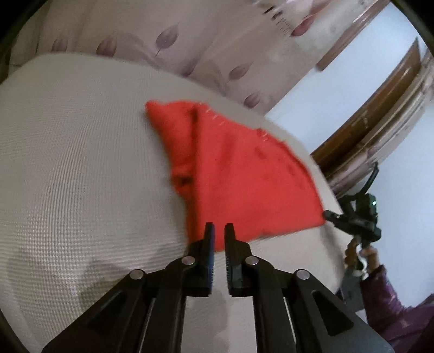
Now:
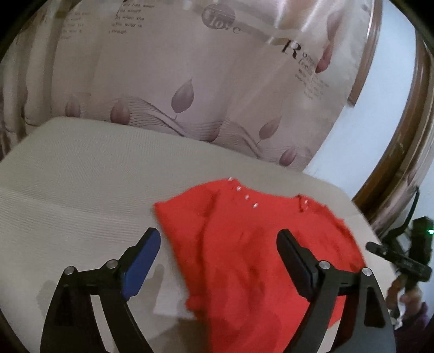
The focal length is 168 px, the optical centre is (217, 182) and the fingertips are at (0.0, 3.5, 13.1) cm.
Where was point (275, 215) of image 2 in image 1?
[239, 134]
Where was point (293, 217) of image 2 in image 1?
[254, 140]
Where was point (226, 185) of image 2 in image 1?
[199, 105]
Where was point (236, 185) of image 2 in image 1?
[207, 107]
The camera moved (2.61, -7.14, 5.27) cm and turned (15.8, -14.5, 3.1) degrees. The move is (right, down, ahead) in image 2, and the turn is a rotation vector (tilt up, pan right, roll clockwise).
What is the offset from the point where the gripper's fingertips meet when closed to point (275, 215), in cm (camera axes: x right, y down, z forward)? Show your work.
Same point in image 1: (239, 134)
Lens distortion: too large to triangulate
Depth by eye: about 28.3 cm
Right of the camera: about 10.4 cm
Down from the camera: about 5.8 cm
Offset = (right, down, depth) - fingertips = (10.4, 5.8, 28.3) - (0.0, 3.5, 13.1) = (10.4, 2.3, 15.2) cm
Would closing now pinch that exact spot? no
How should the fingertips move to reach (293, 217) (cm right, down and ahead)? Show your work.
Same point in image 1: (254, 140)
Lens distortion: too large to triangulate
Depth by eye: about 29.9 cm
Right of the camera: about 14.8 cm
Down from the camera: about 6.8 cm
Offset = (right, down, depth) - fingertips = (14.8, 6.8, 29.9) - (0.0, 3.5, 13.1) = (14.8, 3.3, 16.8) cm
Would closing now pinch that exact spot? no
